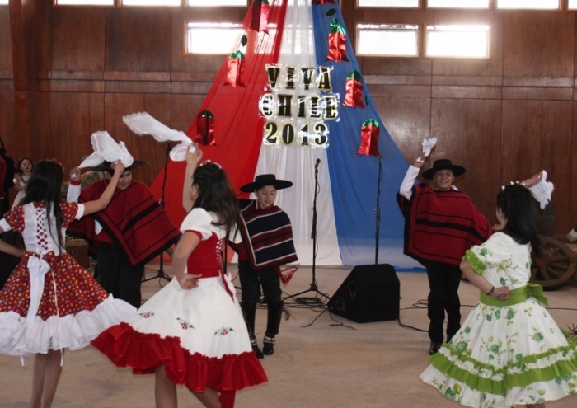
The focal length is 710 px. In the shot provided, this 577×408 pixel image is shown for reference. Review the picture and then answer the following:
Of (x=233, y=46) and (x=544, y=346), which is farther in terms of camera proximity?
(x=233, y=46)

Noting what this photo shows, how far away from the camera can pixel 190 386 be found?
3098 millimetres

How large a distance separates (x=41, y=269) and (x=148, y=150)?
7287 millimetres

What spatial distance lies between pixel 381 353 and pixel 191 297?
8.54ft

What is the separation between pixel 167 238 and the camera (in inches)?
196

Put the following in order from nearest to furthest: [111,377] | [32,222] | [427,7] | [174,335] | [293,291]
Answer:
[174,335], [32,222], [111,377], [293,291], [427,7]

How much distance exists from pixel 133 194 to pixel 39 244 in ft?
4.07

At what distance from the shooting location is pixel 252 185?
527 centimetres

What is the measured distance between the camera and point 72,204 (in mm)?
3852

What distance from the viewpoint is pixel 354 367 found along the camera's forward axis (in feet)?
16.6

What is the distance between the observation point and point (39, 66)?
1092 centimetres

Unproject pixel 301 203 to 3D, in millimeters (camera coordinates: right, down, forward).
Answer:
(164, -11, 9125)

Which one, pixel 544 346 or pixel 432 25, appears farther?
pixel 432 25

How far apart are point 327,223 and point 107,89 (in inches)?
166

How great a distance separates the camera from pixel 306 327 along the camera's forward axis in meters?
6.24

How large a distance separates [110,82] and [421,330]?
675cm

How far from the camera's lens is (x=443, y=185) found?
5.35m

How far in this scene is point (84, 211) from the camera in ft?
12.9

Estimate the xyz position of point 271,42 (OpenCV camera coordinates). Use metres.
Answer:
(-0.21, -2.03, 8.92)

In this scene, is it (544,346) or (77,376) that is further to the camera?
(77,376)

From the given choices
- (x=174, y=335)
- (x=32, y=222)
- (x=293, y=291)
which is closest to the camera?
(x=174, y=335)

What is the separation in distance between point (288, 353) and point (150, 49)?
6765 millimetres

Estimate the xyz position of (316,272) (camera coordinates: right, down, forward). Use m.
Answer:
(0.36, 0.86, 8.88)
